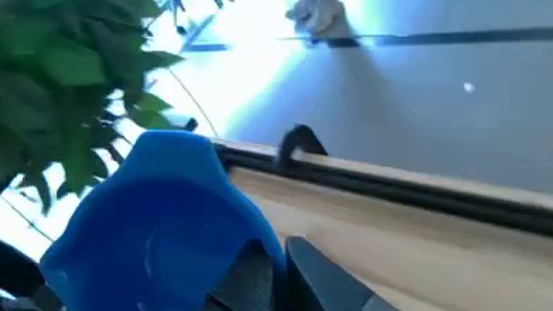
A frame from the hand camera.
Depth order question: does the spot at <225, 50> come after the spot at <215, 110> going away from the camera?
yep
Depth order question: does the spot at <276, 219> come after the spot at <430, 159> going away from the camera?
nope
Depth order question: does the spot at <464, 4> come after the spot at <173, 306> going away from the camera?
yep
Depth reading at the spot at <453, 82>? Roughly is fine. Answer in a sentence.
The depth of the spot at <453, 82> is 1.9 m.
